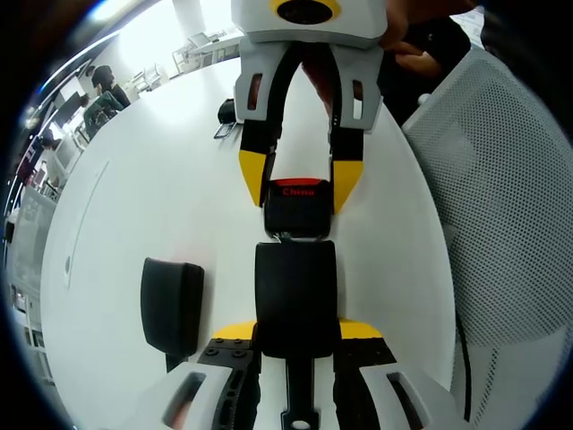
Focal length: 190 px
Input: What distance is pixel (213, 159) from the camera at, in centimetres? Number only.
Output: 18.6
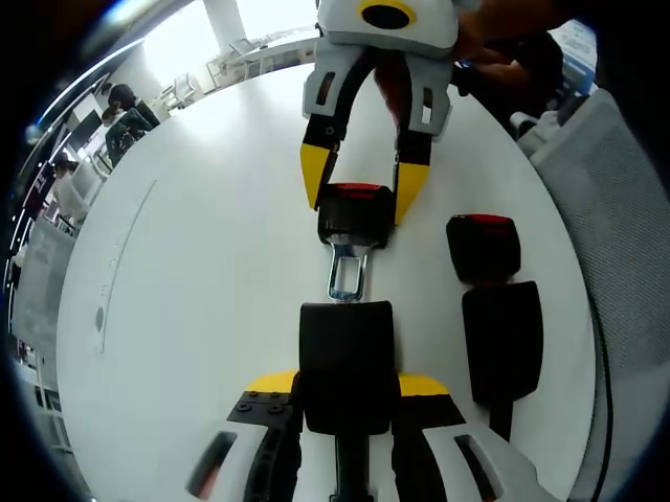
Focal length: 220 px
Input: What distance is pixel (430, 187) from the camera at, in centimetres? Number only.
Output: 17.7
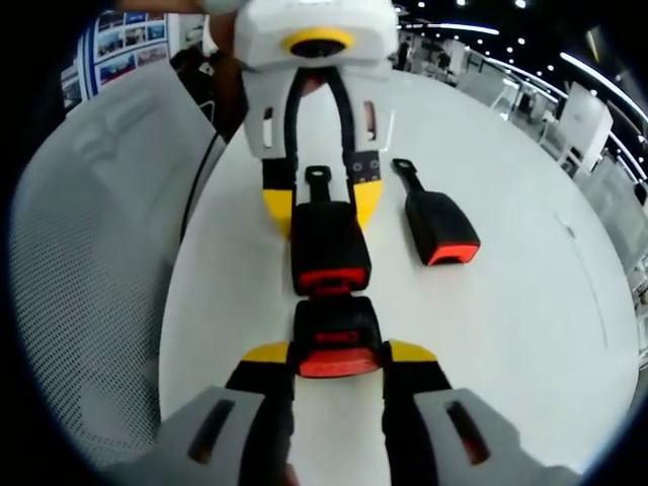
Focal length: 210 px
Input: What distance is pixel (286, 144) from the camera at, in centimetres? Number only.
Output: 12.5
